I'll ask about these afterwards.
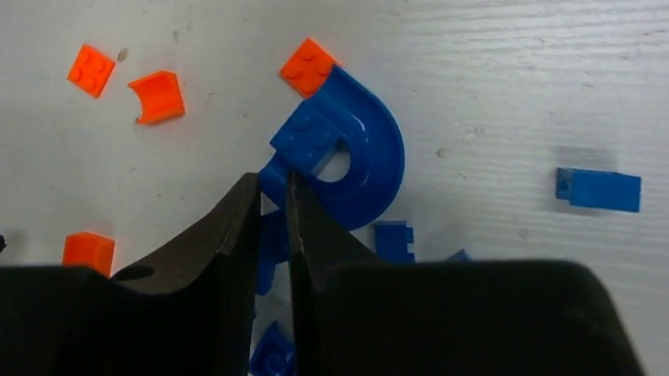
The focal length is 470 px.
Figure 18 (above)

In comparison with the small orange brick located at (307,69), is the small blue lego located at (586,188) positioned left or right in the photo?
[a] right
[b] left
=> a
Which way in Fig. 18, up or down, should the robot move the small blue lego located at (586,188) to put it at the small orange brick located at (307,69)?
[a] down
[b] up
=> b
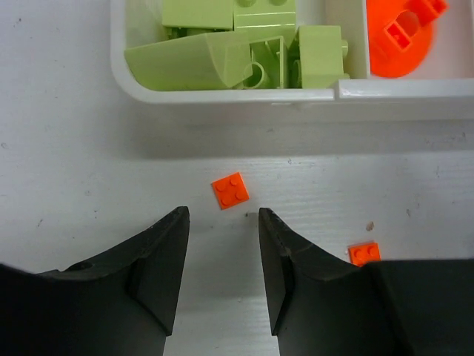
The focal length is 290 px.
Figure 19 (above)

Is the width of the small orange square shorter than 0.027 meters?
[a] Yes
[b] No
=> a
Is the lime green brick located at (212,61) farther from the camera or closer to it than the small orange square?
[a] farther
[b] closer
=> b
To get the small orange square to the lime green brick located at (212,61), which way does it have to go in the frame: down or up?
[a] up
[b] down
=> a
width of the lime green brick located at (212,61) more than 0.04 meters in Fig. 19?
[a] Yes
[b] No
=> b
